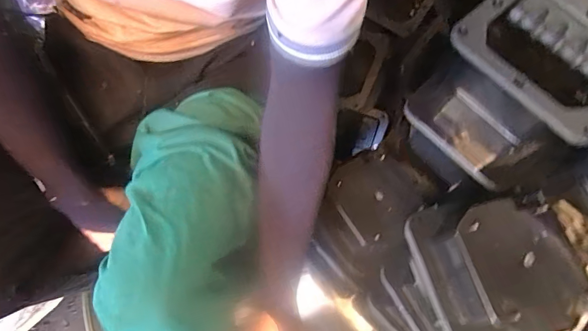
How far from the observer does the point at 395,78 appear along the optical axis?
2.559 feet

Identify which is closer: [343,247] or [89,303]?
[343,247]

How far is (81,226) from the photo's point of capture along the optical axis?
42.2 centimetres

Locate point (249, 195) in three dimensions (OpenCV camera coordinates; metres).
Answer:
(-0.048, 0.033, 0.402)

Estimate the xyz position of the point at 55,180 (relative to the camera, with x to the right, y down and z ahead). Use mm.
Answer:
(-276, 18, 417)

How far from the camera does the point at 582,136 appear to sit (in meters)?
0.33

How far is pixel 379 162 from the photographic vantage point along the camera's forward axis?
0.52m

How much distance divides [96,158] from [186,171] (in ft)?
0.46

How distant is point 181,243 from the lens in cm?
34.7

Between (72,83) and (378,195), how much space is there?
1.283 ft

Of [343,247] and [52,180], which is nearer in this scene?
[52,180]

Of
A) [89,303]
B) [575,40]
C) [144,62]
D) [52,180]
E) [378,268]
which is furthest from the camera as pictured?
[89,303]

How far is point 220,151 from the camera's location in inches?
15.32

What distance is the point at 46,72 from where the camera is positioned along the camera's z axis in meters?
0.42

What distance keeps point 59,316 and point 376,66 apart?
0.79 m

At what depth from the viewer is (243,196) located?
1.297ft

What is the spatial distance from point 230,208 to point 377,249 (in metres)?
0.23

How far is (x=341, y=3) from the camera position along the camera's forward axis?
0.30m

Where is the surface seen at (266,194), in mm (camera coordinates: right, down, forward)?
(-33, 34, 434)

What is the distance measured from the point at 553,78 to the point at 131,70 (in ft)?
1.44

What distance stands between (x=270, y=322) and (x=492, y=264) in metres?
0.23

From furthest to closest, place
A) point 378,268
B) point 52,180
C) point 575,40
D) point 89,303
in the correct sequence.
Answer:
1. point 89,303
2. point 378,268
3. point 52,180
4. point 575,40

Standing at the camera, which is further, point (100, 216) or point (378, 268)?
point (378, 268)
